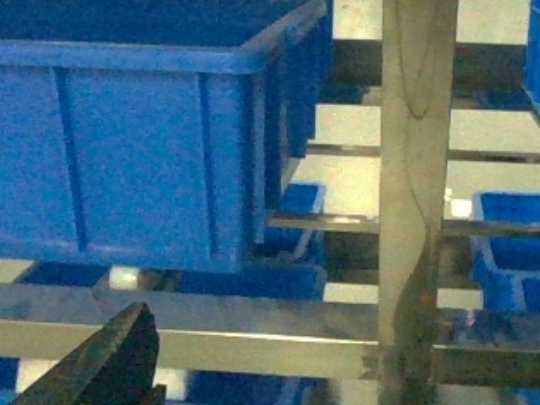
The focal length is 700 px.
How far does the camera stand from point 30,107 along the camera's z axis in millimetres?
507

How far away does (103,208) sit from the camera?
1.742 ft

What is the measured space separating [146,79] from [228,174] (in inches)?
3.35

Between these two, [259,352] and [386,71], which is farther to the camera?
[259,352]

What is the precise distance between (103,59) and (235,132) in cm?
9.8

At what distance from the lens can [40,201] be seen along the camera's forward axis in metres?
0.540

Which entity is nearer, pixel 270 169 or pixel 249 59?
pixel 249 59

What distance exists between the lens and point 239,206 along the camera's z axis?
1.674 ft

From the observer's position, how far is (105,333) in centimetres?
9.6

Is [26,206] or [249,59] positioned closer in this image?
[249,59]

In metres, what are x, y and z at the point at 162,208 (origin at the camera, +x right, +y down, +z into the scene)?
(-0.076, 0.004, 0.519)

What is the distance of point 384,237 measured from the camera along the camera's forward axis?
0.418 m

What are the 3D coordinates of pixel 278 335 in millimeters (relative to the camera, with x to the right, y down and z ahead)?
(7, 90, 484)

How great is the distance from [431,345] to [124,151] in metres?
0.250

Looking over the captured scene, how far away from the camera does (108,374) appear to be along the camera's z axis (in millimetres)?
89

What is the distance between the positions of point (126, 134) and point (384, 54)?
218 millimetres

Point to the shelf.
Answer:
[412,69]

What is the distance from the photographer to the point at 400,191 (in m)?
0.393
